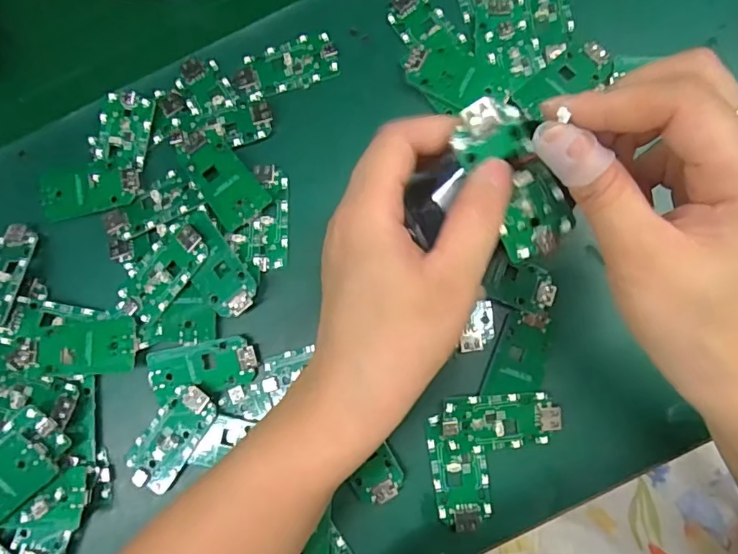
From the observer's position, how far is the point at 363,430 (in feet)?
0.582

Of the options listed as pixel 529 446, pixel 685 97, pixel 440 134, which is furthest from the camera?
pixel 529 446

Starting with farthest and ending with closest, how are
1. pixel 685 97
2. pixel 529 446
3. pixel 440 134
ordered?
pixel 529 446, pixel 440 134, pixel 685 97

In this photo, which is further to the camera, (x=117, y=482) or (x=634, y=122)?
(x=117, y=482)

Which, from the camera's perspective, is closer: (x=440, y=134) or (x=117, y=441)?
(x=440, y=134)

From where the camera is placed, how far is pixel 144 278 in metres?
0.304

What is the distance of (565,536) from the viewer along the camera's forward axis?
0.989 ft

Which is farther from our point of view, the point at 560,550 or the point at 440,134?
the point at 560,550

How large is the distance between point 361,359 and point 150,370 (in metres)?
0.178

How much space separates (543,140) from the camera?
0.179 metres

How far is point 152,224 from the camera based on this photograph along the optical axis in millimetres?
307

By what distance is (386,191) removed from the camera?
0.185 meters

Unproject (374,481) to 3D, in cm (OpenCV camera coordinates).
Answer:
(0.3, 11.4, 28.3)

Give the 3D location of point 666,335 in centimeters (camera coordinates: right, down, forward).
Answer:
(10.4, 2.0, 17.5)

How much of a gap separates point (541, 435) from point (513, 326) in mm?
63

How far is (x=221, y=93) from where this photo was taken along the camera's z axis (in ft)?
1.053

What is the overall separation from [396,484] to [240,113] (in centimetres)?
23.8

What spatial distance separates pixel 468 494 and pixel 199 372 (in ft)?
0.551

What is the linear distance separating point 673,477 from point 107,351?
1.268ft

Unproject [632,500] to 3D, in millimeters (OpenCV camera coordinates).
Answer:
(178, 151, 338)

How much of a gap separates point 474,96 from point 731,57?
0.154m

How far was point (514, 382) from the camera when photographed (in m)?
0.283

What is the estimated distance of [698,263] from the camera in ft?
0.532
